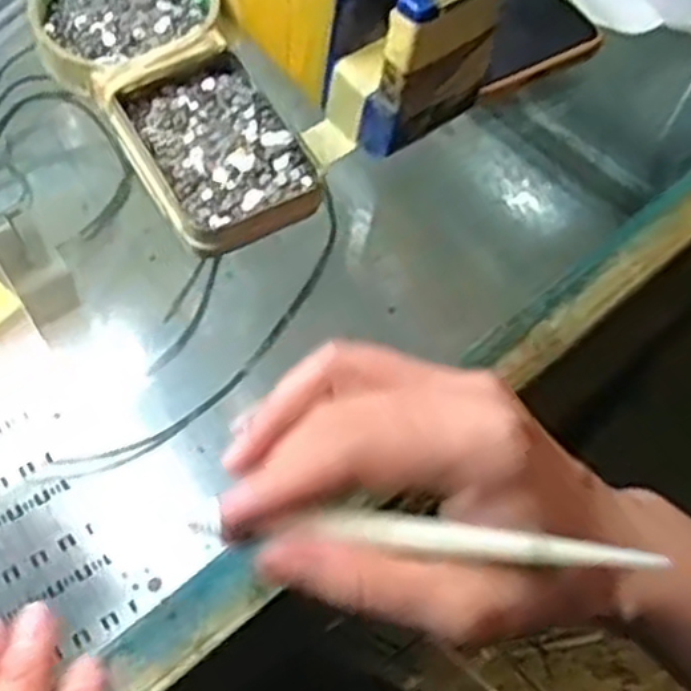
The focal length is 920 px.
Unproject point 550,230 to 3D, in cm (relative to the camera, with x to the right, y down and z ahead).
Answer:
(12.6, -7.2, 60.8)

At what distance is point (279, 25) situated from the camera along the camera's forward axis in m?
0.40

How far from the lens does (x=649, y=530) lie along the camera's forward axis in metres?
0.31

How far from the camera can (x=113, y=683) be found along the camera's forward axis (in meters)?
0.28

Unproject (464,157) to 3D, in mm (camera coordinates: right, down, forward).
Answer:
(76, -125, 638)

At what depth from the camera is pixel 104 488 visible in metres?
0.30

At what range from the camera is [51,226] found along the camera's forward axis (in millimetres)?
564

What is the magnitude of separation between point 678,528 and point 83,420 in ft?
0.65

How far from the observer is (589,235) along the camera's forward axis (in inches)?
23.83

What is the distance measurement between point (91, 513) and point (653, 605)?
0.584 feet

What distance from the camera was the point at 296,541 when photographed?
0.27 metres

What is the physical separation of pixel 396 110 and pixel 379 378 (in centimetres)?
11.9

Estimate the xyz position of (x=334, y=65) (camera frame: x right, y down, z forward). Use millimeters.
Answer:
(-6, -114, 381)

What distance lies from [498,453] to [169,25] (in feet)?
0.85

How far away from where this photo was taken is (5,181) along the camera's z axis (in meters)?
0.59

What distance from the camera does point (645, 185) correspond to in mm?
628

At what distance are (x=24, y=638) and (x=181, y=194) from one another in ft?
0.60
